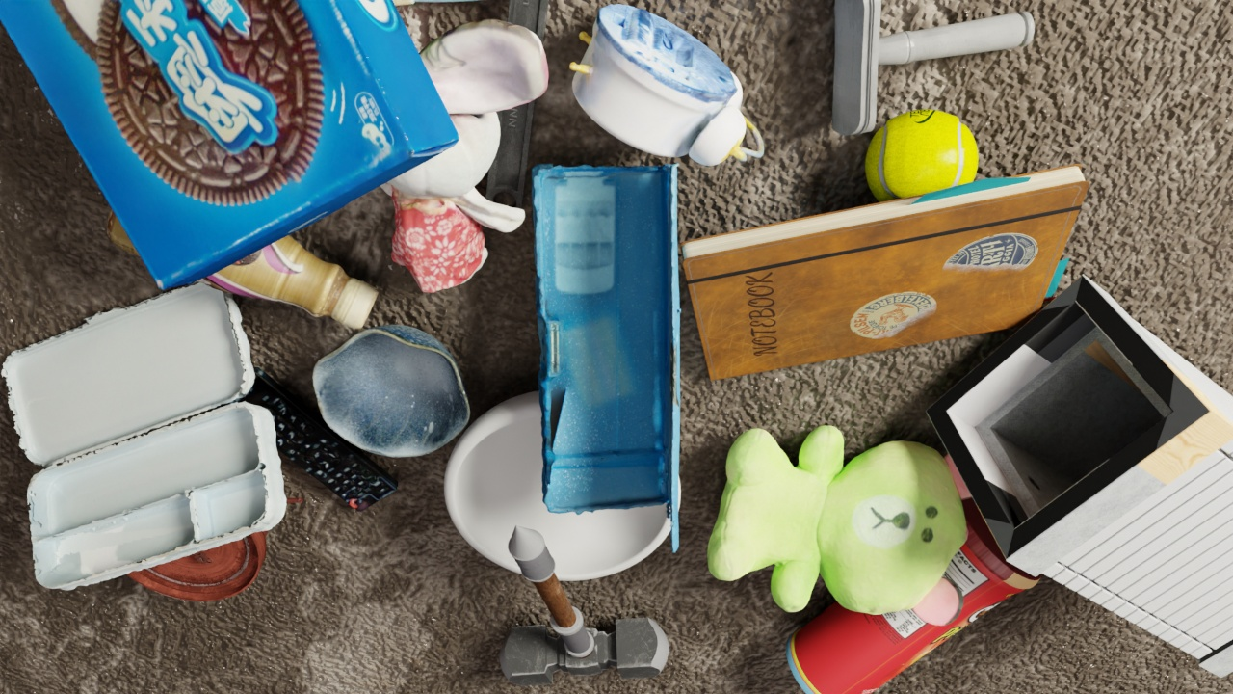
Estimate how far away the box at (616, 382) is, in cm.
54.6
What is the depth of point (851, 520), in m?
0.629
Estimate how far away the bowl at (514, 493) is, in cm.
68.3
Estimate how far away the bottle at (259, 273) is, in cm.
58.9
